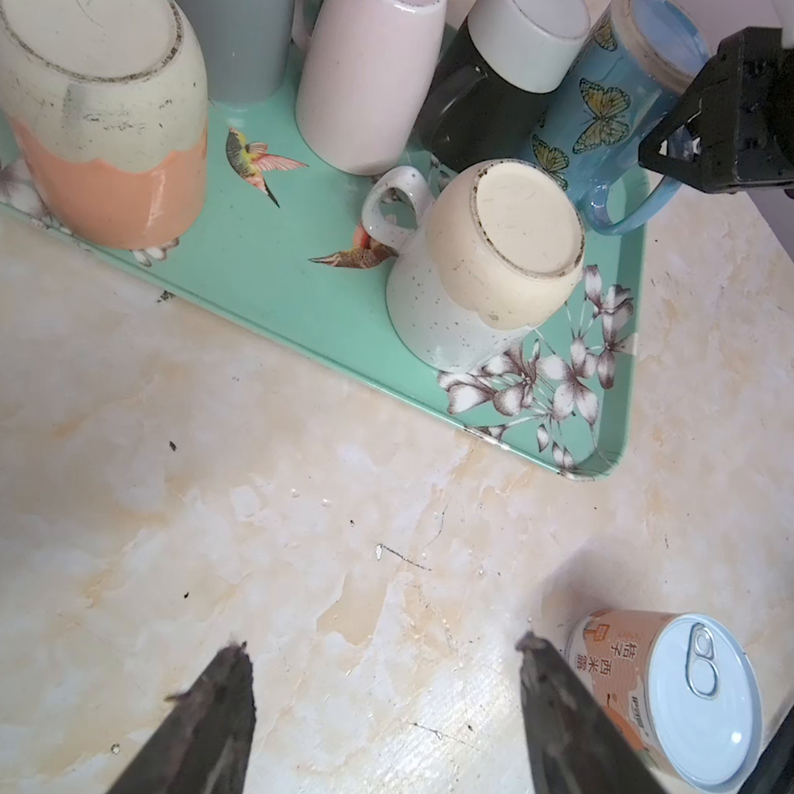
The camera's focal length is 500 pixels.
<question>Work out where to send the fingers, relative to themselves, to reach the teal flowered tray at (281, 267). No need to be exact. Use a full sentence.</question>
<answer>My fingers reach the teal flowered tray once I move 6 cm to the left, 1 cm up and 25 cm forward.</answer>
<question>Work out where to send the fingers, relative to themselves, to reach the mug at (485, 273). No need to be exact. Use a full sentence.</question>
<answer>My fingers reach the mug at (485, 273) once I move 5 cm to the right, 3 cm up and 18 cm forward.</answer>
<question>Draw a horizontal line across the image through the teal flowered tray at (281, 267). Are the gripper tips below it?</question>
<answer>Yes.</answer>
